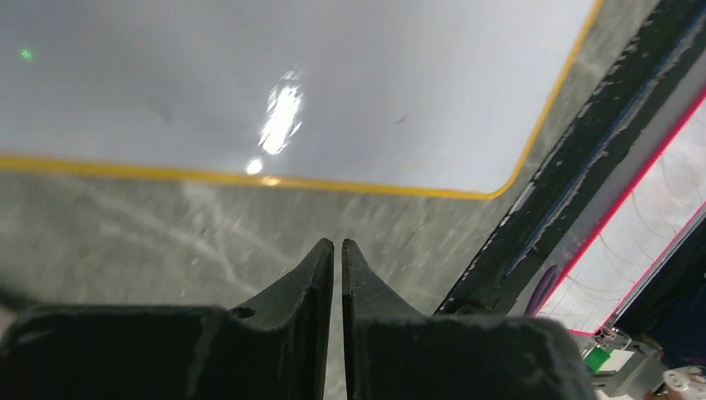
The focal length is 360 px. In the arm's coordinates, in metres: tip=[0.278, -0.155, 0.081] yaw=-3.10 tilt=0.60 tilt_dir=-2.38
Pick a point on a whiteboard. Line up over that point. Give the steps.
Whiteboard: at (361, 95)
Going straight down, the gripper lands at: (283, 176)
Error right in the picture ≈ 0.050 m
Error up in the picture ≈ 0.041 m
Picture right, in the arm's axes = (cos(yaw), sin(yaw)) = (cos(-3.10), sin(-3.10)) = (-0.999, -0.042)
Picture up, in the arm's axes = (-sin(yaw), cos(yaw)) = (0.042, -0.999)
Move = error right * picture right + error up * picture up = 0.050 * (-0.999, -0.042) + 0.041 * (0.042, -0.999) = (-0.048, -0.043) m
New position = tip + move = (0.278, -0.155) + (-0.048, -0.043) = (0.230, -0.198) m
Length of the move = sqrt((-0.048)^2 + (-0.043)^2) = 0.064 m
Lined up already (within 0.02 m)? 0.064 >= 0.02, so no
